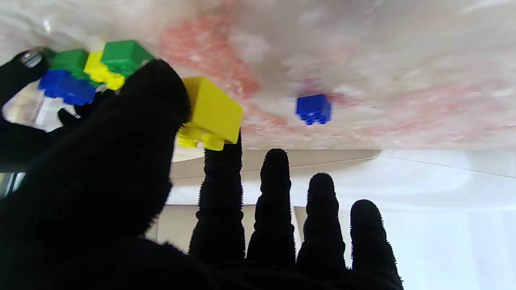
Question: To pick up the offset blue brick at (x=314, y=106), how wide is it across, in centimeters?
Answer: 4.1cm.

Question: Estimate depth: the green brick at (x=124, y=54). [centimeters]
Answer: 17.9cm.

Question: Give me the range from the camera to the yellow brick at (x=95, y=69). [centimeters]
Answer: 19.7cm.

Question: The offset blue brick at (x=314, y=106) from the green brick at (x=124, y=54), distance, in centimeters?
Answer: 18.2cm.

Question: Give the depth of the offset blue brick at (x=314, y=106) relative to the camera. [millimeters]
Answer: 237mm.

